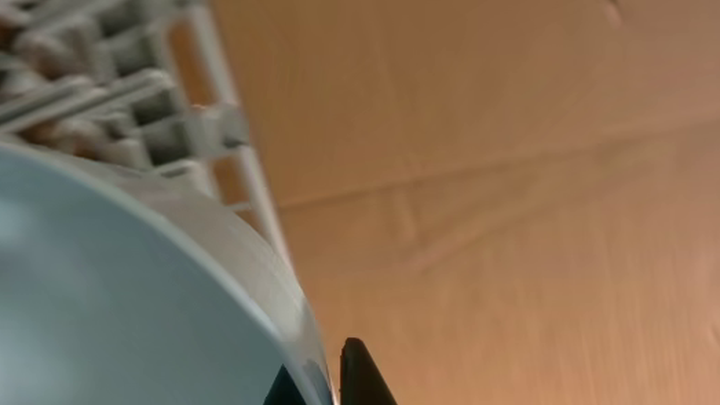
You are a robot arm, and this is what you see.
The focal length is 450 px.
**What's the distance from my viewpoint to the spot at x=448, y=203? Report lengths in cm. Answer in a sentence.**
It's 47.4 cm away.

**How far is the spot at x=430, y=200 from where the picture was taken? Report lengths in cm. Tell me briefly.**
Somewhere near 47.7 cm.

**Where along the depth axis is the spot at x=362, y=295, counting from the camera? Report lengths in cm. Tell me briefly.**
53.4 cm, roughly.

**depth from camera for the spot at x=514, y=10
Report lengths in cm. Tell me briefly.**
Depth: 40.2 cm.

**Find the depth of the spot at x=580, y=110. Report lengths in cm. Tell me briefly.**
Roughly 41.4 cm.

**Please report the distance between the lens and the spot at x=611, y=358. Report lengths in cm. Answer in a sentence.**
Its depth is about 47.6 cm.

**Let me know the depth of the spot at x=427, y=335. Report lengths in cm. Tell me briefly.**
About 52.7 cm.

**Distance, the spot at x=448, y=203 to the spot at x=580, y=110? Report lengths in cm. Tell me briefly.**
About 14.7 cm apart.

